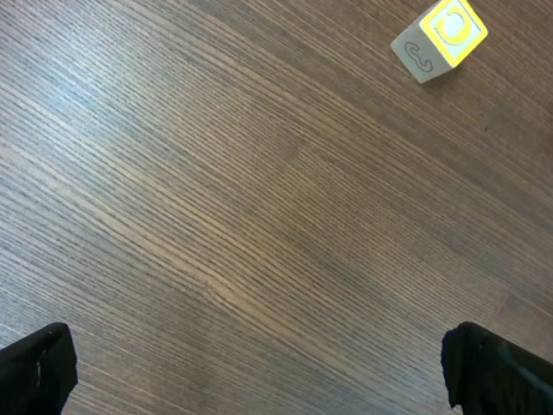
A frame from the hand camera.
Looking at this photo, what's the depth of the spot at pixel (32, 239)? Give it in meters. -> 0.190 meters.
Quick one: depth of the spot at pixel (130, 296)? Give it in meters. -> 0.201 meters.
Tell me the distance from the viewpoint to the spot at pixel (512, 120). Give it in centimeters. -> 24.6 centimeters.
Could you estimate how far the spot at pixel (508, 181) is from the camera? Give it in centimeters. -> 24.6 centimeters.
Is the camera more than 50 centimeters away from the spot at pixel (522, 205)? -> No.
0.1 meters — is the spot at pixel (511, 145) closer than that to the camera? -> No.
